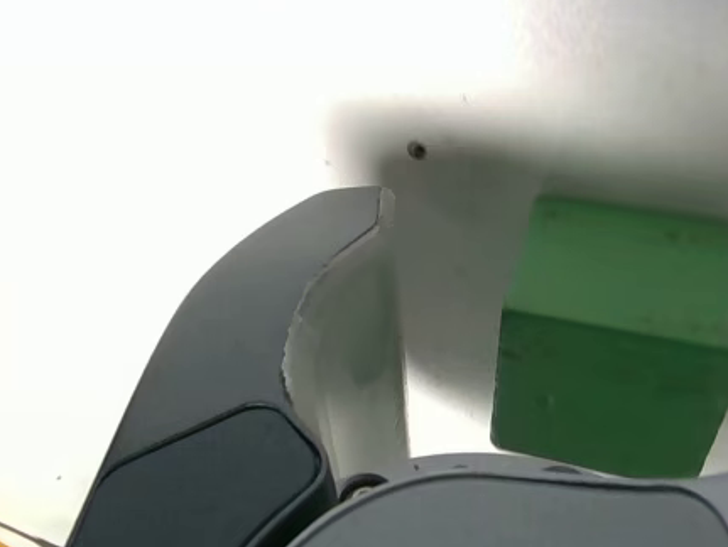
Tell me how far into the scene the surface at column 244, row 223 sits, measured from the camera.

0.181 m

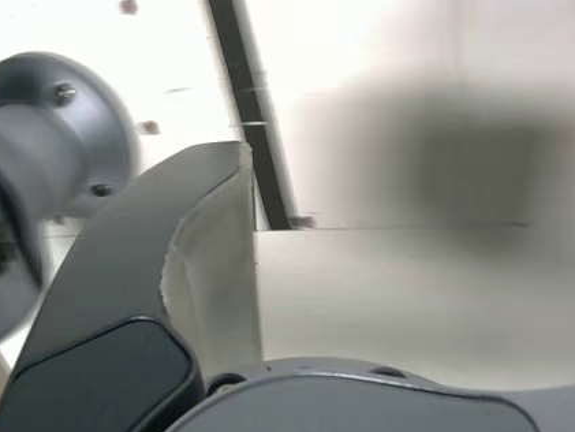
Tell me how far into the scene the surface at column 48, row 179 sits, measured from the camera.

0.266 m

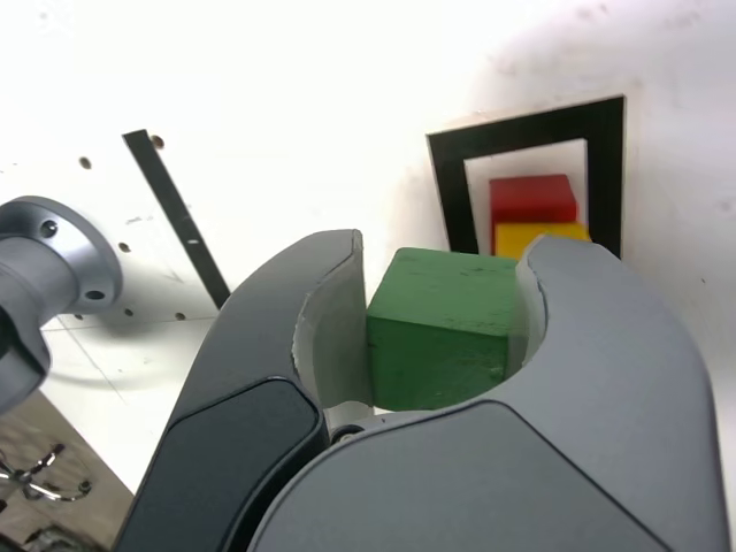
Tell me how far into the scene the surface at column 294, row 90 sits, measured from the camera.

0.247 m

